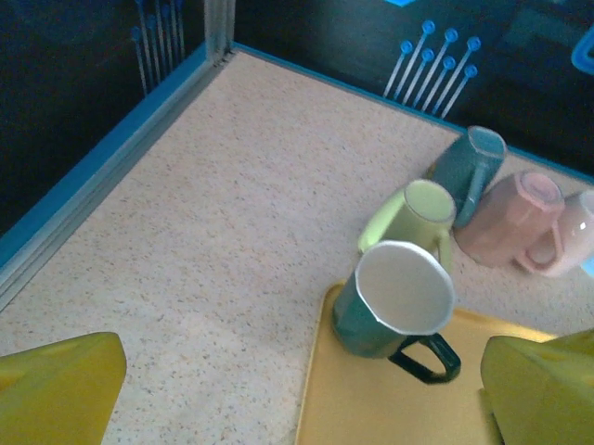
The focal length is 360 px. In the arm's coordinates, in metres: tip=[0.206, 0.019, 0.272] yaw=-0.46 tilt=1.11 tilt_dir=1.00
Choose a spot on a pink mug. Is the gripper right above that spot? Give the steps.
Pink mug: at (518, 210)
Where the gripper would land: (234, 442)
Offset right in the picture ≈ 0.279 m
Offset up in the picture ≈ 0.219 m
Picture right, in the arm's axes = (cos(yaw), sin(yaw)) = (cos(-0.46), sin(-0.46)) = (0.896, -0.444)
Picture up, in the arm's axes = (-sin(yaw), cos(yaw)) = (0.444, 0.896)
Move = offset right · picture right + offset up · picture up = 0.279 · (0.896, -0.444) + 0.219 · (0.444, 0.896) = (0.347, 0.072) m
Target = tip + move = (0.206, 0.019) + (0.347, 0.072) = (0.553, 0.091) m
Distance to move = √(0.347² + 0.072²) = 0.354 m
Lined up (within 0.02 m)? 0.354 ≥ 0.02, so no
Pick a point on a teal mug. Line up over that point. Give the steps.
Teal mug: at (465, 169)
Where the gripper would land: (234, 442)
Offset right in the picture ≈ 0.244 m
Offset up in the picture ≈ 0.289 m
Picture right, in the arm's axes = (cos(yaw), sin(yaw)) = (cos(-0.46), sin(-0.46)) = (0.896, -0.444)
Picture up, in the arm's axes = (-sin(yaw), cos(yaw)) = (0.444, 0.896)
Move = offset right · picture right + offset up · picture up = 0.244 · (0.896, -0.444) + 0.289 · (0.444, 0.896) = (0.347, 0.151) m
Target = tip + move = (0.206, 0.019) + (0.347, 0.151) = (0.553, 0.170) m
Distance to move = √(0.347² + 0.151²) = 0.378 m
Lined up already (within 0.02 m)? 0.378 ≥ 0.02, so no
